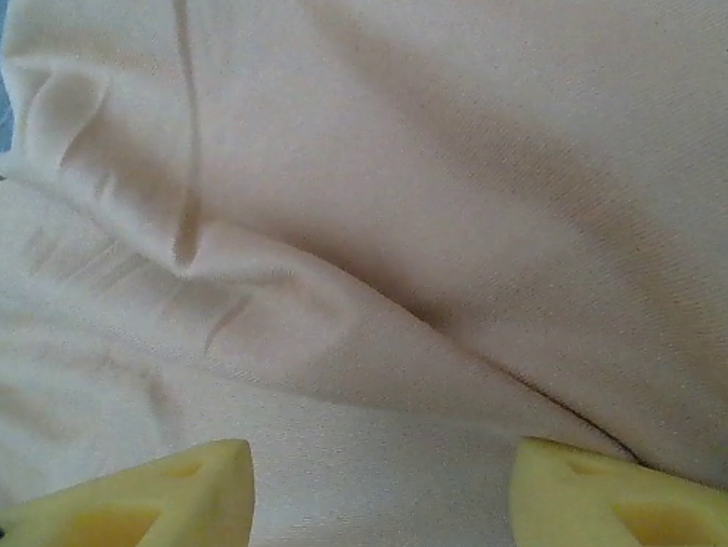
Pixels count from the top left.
Estimate the distance from the camera to the surface at (x=145, y=289).
A: 0.138 metres B: 0.062 metres C: 0.093 metres
A
Could you estimate how far the surface at (x=386, y=521) is from the camera?
A: 0.111 metres B: 0.060 metres C: 0.018 metres D: 0.033 metres
A
Does the surface at (x=139, y=461) lie farther from the camera than the surface at (x=591, y=31)?
A: No B: Yes
B
I'm checking: the surface at (x=594, y=469) further than 0.17 metres from the camera?
A: Yes B: No
B
In this picture, how far from the camera is the surface at (x=251, y=127)?
A: 0.036 metres B: 0.020 metres C: 0.116 metres D: 0.065 metres
C
If I drew a straight line from the surface at (x=139, y=461) to the surface at (x=251, y=127), how long would it be?
A: 0.199 metres B: 0.093 metres C: 0.064 metres D: 0.137 metres
B
Estimate, in the real 3D scene, the distance from the surface at (x=386, y=521) to the surface at (x=594, y=469).
A: 0.012 metres B: 0.024 metres C: 0.047 metres D: 0.095 metres
C
Say the depth of the surface at (x=471, y=309).
A: 0.147 metres B: 0.094 metres
B
